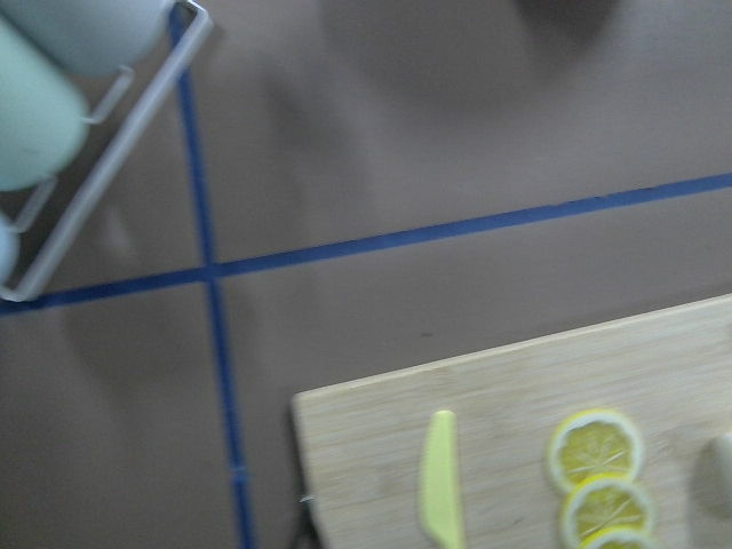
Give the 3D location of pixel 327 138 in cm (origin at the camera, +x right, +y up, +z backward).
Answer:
(-2.6, 9.2, -35.3)

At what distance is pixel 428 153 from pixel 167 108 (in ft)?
0.574

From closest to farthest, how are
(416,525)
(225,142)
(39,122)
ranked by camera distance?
(39,122), (416,525), (225,142)

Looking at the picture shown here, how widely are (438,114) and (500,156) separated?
50mm

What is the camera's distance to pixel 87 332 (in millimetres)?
343

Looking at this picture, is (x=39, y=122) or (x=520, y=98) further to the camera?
(x=520, y=98)

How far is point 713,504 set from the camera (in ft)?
1.110

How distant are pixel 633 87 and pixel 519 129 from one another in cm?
8.3

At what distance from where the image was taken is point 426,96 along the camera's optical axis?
1.166ft

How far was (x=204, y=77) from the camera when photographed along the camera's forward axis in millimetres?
354

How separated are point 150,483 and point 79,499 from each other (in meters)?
0.046

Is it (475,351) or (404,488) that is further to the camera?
(475,351)

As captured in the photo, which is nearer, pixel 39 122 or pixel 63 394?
pixel 39 122

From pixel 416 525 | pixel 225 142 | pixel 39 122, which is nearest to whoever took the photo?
pixel 39 122

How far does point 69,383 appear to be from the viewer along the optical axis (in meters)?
0.340

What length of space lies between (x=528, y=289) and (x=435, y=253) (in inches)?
2.60

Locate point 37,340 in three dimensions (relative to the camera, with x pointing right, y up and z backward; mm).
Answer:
(-212, -40, -341)

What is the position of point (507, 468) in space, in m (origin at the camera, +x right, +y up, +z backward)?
(0.086, -0.117, -0.327)

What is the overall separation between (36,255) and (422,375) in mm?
259

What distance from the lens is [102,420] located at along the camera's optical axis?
1.112ft

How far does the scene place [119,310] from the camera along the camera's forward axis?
0.344m

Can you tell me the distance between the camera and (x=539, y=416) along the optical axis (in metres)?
0.330

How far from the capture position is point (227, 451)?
340 millimetres
